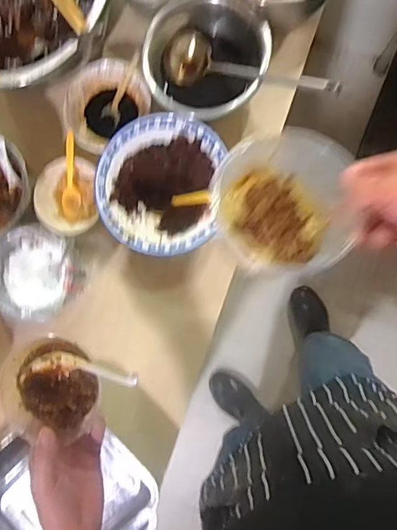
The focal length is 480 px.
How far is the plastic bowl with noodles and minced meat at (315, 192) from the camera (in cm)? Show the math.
Opposite edges: (211, 202), (345, 202)
True size ≈ 13.2 cm
Size in pixels = 345 - 211 = 134 px
Distance from the camera = focal length · true size / size in pixels = 480 · 13.2 / 134 = 47.3 cm
